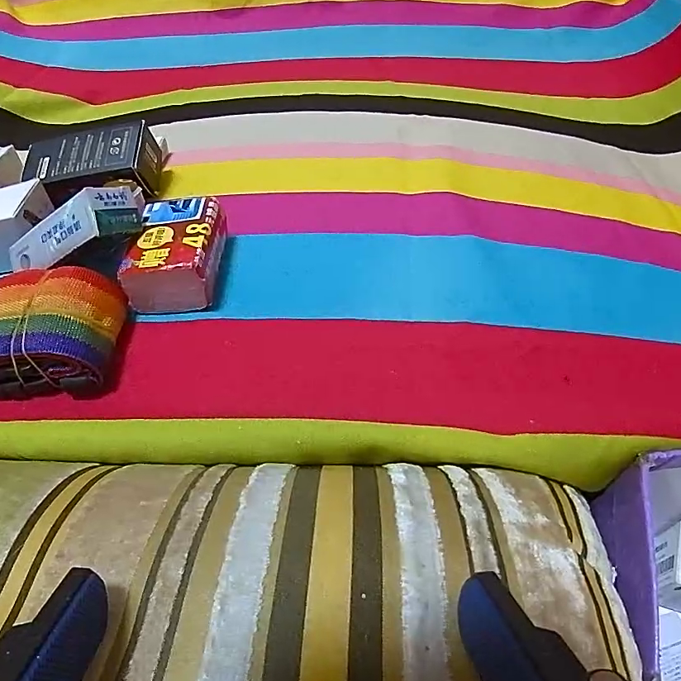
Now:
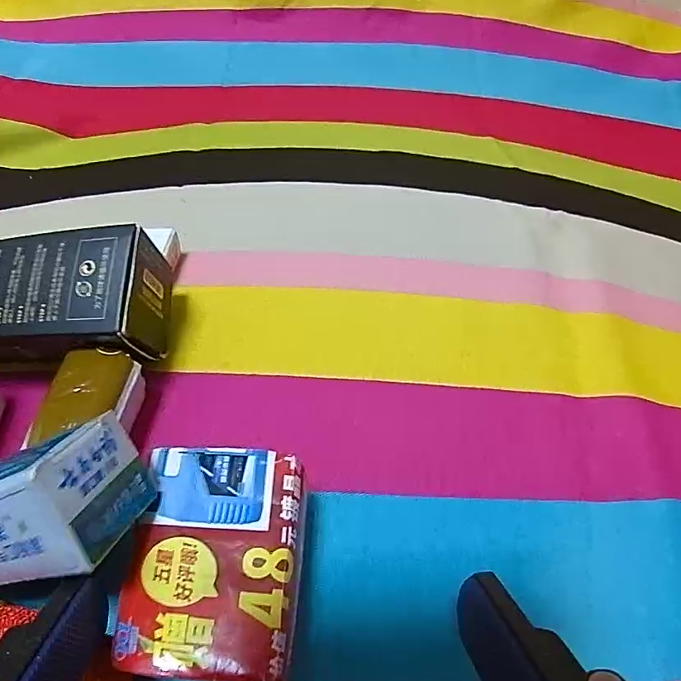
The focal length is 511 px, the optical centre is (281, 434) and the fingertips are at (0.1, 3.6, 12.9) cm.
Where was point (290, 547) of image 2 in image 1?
[209, 224]
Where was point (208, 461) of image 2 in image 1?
[173, 203]
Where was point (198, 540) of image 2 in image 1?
[166, 226]
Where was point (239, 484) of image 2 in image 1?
[187, 207]
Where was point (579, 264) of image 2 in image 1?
[430, 139]
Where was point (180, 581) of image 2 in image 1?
[155, 240]
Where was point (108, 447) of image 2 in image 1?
[126, 190]
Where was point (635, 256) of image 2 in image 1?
[483, 135]
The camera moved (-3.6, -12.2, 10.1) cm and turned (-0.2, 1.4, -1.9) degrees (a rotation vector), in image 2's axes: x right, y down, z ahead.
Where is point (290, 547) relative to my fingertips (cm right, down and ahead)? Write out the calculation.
Match in image 1: (209, 224)
Lens distortion: too large to triangulate
Depth ≈ 11.4 cm
Right of the camera = (x - centre x) × depth / focal length = (290 - 281) × 11.4 / 511 = 0.2 cm
Down from the camera = (y - centre y) × depth / focal length = (547 - 434) × 11.4 / 511 = 2.5 cm
From the fingertips = (right, down, depth) - fingertips = (0.2, 2.5, 11.4) - (0.1, 3.6, 12.9) = (0.1, -1.1, -1.5) cm
Between the fingers? maybe
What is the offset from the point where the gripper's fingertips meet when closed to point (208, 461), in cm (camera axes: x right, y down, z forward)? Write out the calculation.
Match in image 1: (173, 203)
Lens distortion: too large to triangulate
Depth ≈ 12.4 cm
Right of the camera = (x - centre x) × depth / focal length = (208 - 281) × 12.4 / 511 = -1.8 cm
Down from the camera = (y - centre y) × depth / focal length = (461 - 434) × 12.4 / 511 = 0.7 cm
From the fingertips = (right, down, depth) - fingertips = (-1.8, 0.7, 12.4) - (0.1, 3.6, 12.9) = (-1.9, -2.9, -0.5) cm
Between the fingers? no
